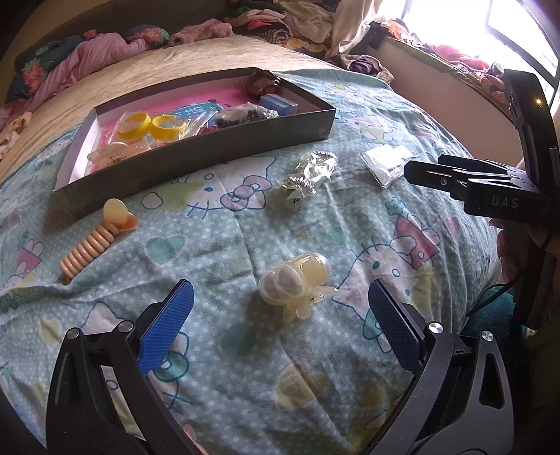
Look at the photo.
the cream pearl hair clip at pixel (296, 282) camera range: 106 millimeters
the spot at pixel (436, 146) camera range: 282 millimeters
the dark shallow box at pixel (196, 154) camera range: 170 millimeters
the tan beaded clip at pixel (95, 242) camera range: 112 millimeters
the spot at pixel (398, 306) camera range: 79 millimeters
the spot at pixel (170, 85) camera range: 272 millimeters
